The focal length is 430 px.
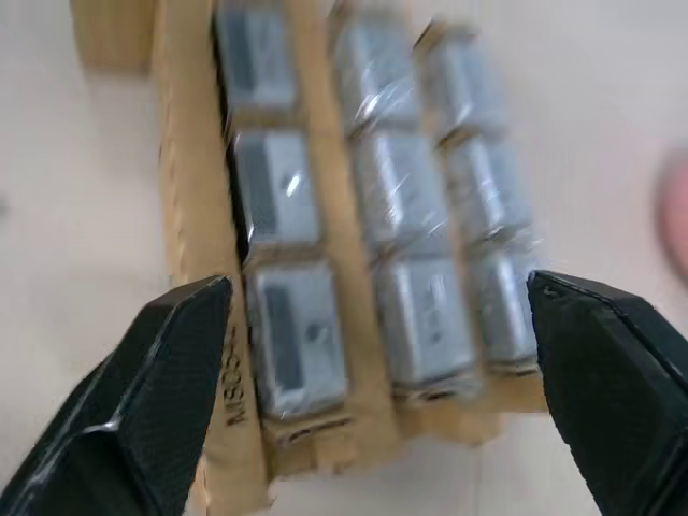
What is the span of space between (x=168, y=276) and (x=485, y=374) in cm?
11.7

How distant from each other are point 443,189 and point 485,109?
0.039 meters

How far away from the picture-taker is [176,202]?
0.409 feet

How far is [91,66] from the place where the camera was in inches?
5.73

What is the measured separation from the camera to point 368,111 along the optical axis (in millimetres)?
152

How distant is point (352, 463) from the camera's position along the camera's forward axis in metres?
0.122

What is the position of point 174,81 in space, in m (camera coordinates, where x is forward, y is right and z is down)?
(0.133, -0.051, -0.055)

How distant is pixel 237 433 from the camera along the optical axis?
11.2cm

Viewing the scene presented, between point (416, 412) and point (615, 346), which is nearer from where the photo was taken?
point (615, 346)

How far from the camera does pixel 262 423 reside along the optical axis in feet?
0.387

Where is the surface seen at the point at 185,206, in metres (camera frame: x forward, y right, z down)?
(0.124, -0.045, -0.015)

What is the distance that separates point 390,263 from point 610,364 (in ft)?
0.259

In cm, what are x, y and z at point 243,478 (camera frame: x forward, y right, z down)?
(10.9, -2.4, 5.7)

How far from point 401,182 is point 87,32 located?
0.113 m

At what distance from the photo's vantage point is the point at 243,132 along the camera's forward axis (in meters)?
0.132

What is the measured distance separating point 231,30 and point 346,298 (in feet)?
0.312

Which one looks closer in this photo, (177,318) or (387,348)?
(177,318)

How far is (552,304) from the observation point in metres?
0.088

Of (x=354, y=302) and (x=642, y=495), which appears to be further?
(x=354, y=302)

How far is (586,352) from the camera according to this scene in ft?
0.243

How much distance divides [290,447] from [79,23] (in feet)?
0.468
